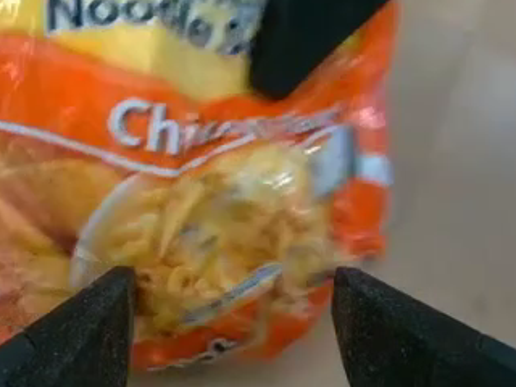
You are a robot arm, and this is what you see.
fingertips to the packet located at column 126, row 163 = 2.2 centimeters to the left, then 2.4 centimeters up, then 1.1 centimeters forward
